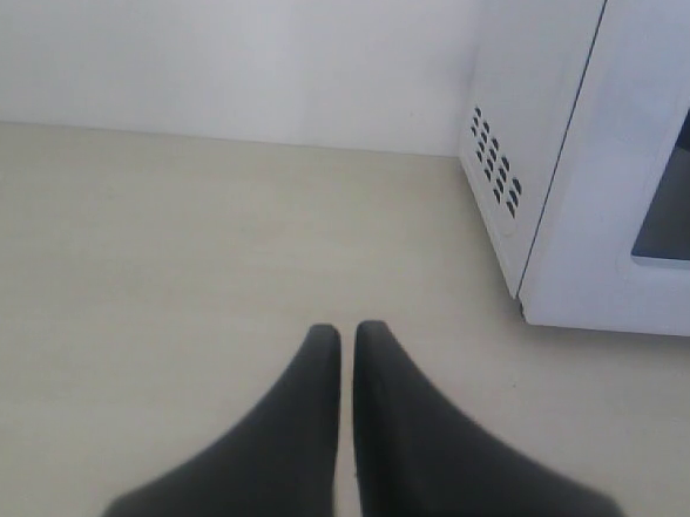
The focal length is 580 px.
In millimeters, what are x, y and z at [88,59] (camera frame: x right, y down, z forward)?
(-280, -218, 629)

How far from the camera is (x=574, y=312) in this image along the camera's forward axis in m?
0.39

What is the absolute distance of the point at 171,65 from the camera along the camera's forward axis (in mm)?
629

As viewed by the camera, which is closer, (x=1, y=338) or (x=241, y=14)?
(x=1, y=338)

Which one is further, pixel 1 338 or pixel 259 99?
pixel 259 99

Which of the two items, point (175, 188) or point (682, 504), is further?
point (175, 188)

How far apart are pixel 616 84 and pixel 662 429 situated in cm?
21.5

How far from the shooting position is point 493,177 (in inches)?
20.40

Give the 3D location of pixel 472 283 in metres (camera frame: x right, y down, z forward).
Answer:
(0.107, 0.021, 0.487)

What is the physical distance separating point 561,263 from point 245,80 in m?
0.41

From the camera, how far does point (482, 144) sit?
0.57 m

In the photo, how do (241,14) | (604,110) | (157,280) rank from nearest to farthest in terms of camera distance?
(604,110)
(157,280)
(241,14)

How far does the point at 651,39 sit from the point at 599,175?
0.08 m

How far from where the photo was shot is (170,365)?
1.270ft

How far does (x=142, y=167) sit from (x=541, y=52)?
0.42 meters

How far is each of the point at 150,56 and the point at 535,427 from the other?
53.0 centimetres

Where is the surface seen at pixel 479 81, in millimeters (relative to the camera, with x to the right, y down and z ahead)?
(141, -186, 598)

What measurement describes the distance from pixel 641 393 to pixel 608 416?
1.51 inches

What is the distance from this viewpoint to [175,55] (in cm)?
62.3

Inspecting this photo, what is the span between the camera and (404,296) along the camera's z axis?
46.6cm

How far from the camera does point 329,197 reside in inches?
23.37

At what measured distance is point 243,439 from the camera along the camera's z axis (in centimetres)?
7.9

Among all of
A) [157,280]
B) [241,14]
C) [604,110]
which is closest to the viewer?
[604,110]
